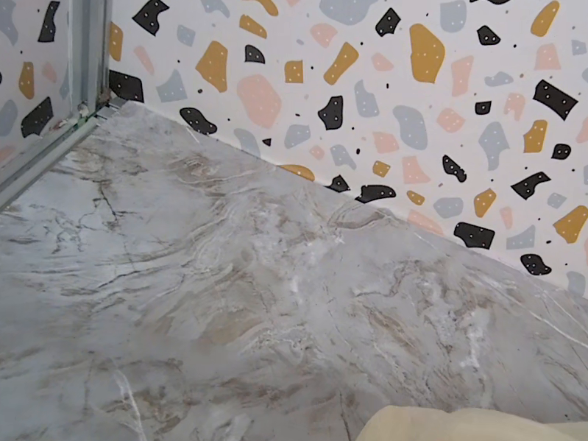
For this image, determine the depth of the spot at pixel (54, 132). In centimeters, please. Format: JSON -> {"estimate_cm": 56.7}
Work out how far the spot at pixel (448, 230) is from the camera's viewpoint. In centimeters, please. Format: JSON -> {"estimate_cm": 67.1}
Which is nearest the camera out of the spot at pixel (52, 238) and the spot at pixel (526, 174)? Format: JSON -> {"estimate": "spot at pixel (52, 238)"}
